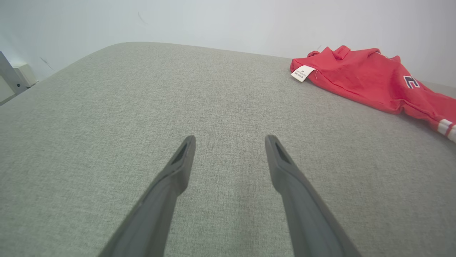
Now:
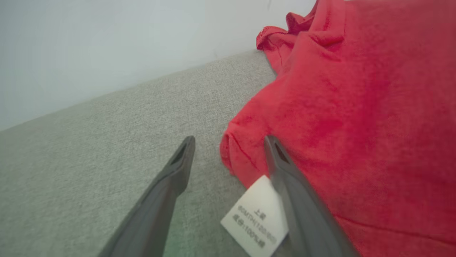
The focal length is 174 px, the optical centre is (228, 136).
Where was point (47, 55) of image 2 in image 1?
[192, 29]
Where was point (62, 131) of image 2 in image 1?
[225, 54]
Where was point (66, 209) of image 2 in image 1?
[239, 68]
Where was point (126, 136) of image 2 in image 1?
[255, 62]
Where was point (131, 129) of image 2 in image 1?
[256, 61]
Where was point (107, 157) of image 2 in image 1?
[249, 64]
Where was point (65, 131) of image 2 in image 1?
[226, 55]
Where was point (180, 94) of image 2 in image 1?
[273, 60]
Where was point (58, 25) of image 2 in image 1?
[208, 18]
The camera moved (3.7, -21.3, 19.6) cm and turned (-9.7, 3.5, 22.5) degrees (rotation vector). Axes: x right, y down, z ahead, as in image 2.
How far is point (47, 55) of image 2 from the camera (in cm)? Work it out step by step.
Match in image 1: (192, 29)
Lens distortion: too large to triangulate
Estimated depth ≈ 29.7 cm
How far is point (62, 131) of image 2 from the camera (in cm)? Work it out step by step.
Match in image 1: (225, 54)
Lens distortion: too large to triangulate
Estimated depth ≈ 14.5 cm
